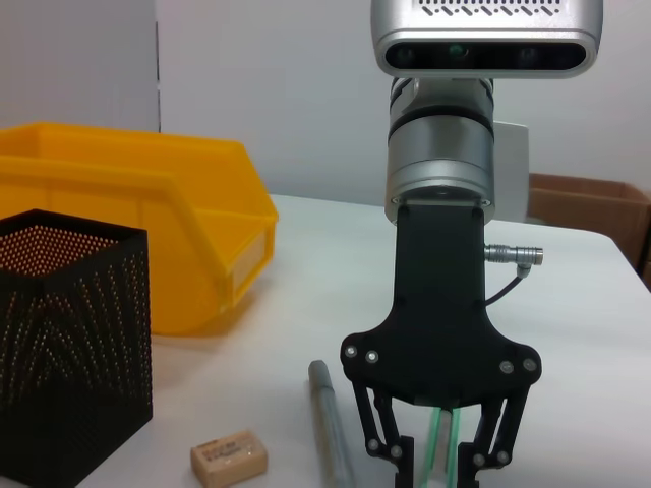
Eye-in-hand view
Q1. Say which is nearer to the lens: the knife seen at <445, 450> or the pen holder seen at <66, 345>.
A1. I'd say the pen holder.

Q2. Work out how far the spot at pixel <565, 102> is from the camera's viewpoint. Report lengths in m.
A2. I'd say 2.526 m.

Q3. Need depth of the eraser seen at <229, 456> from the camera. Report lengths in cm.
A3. Somewhere near 30.2 cm.

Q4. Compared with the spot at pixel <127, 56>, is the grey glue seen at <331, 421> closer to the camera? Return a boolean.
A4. true

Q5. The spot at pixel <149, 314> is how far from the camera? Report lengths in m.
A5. Somewhere near 0.325 m.

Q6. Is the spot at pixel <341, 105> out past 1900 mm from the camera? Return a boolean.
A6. false

